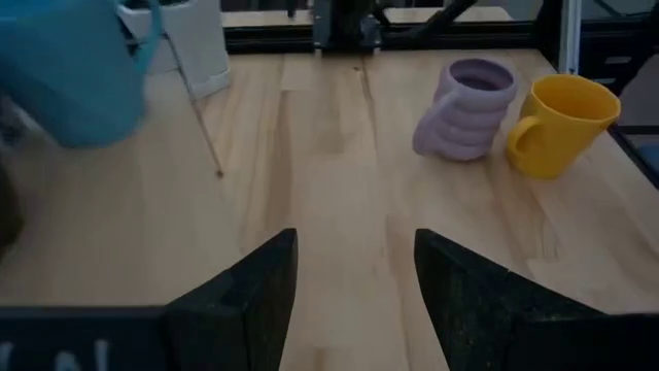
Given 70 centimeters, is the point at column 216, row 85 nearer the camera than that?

Yes.

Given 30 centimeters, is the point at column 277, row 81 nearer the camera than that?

No.

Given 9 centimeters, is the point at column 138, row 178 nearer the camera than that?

No.

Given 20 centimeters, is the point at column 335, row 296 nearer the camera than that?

No.

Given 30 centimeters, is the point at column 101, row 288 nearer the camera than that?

Yes.

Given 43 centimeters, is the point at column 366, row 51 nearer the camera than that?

No.

